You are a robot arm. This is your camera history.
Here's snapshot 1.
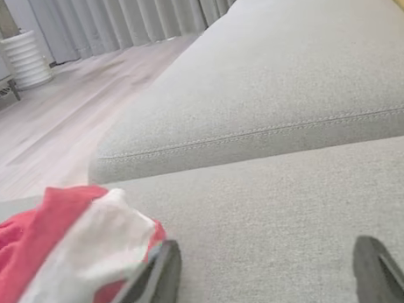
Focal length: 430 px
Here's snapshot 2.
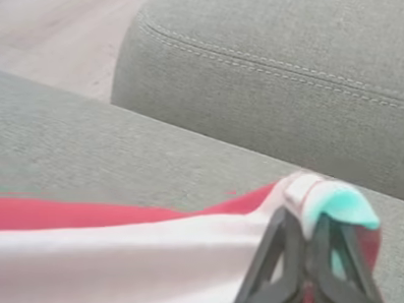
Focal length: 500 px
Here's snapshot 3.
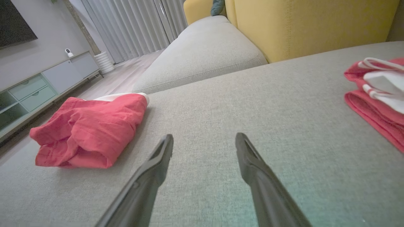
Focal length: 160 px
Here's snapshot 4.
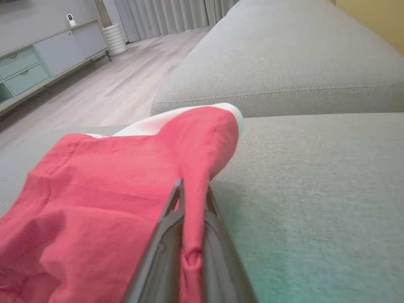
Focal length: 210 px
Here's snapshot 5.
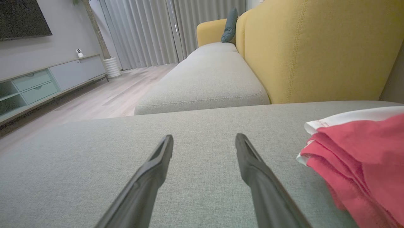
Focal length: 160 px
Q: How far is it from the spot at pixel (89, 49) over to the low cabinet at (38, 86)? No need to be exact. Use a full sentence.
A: The direct distance between the spot at pixel (89, 49) and the low cabinet at (38, 86) works out to 1363 millimeters.
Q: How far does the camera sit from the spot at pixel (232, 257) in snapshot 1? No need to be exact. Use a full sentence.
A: Relative to the camera, the spot at pixel (232, 257) in snapshot 1 sits at a depth of 248 millimeters.
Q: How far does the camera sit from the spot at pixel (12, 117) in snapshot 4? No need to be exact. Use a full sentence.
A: The depth of the spot at pixel (12, 117) in snapshot 4 is 1846 millimeters.
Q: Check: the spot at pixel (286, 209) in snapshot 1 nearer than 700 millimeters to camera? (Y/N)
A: Y
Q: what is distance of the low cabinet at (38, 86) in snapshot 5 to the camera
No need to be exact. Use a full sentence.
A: The photo places the low cabinet at (38, 86) in snapshot 5 at a depth of 1767 millimeters.
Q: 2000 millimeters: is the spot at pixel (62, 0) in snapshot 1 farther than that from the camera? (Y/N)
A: Y
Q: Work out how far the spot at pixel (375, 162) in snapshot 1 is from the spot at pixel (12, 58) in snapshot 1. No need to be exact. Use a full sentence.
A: The actual distance between the spot at pixel (375, 162) in snapshot 1 and the spot at pixel (12, 58) in snapshot 1 is close to 3500 millimeters.
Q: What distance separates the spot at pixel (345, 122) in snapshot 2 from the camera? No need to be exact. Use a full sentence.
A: The spot at pixel (345, 122) in snapshot 2 sits 332 millimeters from the camera.
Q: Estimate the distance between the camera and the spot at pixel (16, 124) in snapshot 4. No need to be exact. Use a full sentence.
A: Looking through the camera, the spot at pixel (16, 124) in snapshot 4 is about 1678 millimeters away.
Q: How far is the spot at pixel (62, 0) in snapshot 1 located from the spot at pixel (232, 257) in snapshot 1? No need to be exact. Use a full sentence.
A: The real-world distance between the spot at pixel (62, 0) in snapshot 1 and the spot at pixel (232, 257) in snapshot 1 is approximately 4113 millimeters.
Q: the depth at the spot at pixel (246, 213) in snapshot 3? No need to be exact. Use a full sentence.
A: The camera sees the spot at pixel (246, 213) in snapshot 3 at a depth of 126 millimeters.
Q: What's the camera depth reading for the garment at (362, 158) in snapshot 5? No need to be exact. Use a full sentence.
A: Measured from the camera, the garment at (362, 158) in snapshot 5 is 118 millimeters away.
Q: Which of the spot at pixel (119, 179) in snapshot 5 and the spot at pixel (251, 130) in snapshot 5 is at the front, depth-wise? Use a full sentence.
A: Of the spot at pixel (119, 179) in snapshot 5 and the spot at pixel (251, 130) in snapshot 5, the shallower in depth is the spot at pixel (119, 179) in snapshot 5.
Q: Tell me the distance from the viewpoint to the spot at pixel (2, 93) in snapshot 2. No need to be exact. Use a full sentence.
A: The spot at pixel (2, 93) in snapshot 2 is at a depth of 288 millimeters.
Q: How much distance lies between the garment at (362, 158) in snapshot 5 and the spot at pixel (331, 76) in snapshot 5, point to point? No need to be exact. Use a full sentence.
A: The Euclidean distance from the garment at (362, 158) in snapshot 5 to the spot at pixel (331, 76) in snapshot 5 measures 416 millimeters.
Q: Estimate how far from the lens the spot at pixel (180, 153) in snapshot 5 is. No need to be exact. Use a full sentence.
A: The z-distance from the camera to the spot at pixel (180, 153) in snapshot 5 is 257 millimeters.
